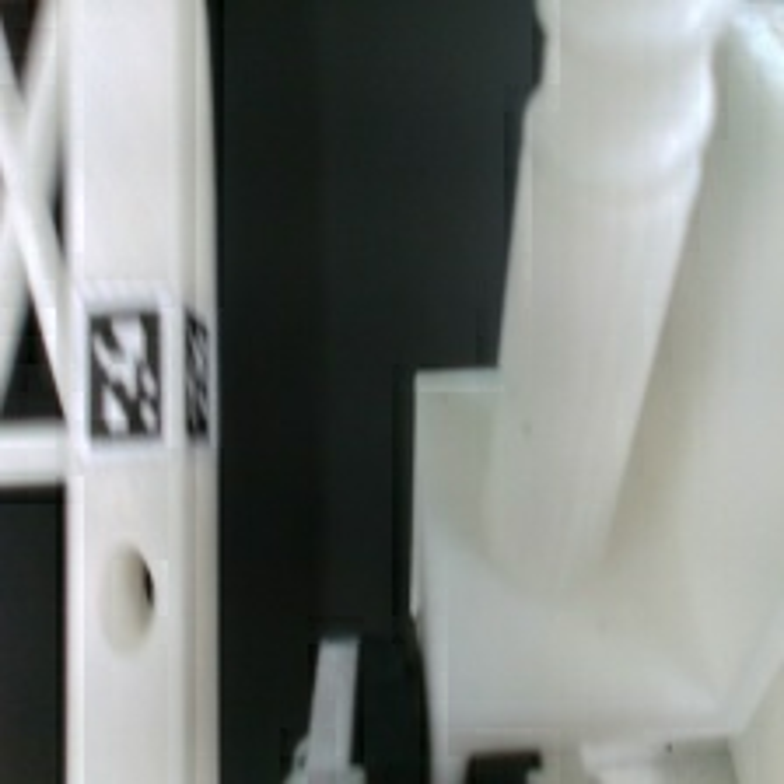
the black-and-white square tag seen at (124, 386)_width ... 1.8cm
the black-and-white square tag seen at (124, 386) camera depth ... 14.7cm
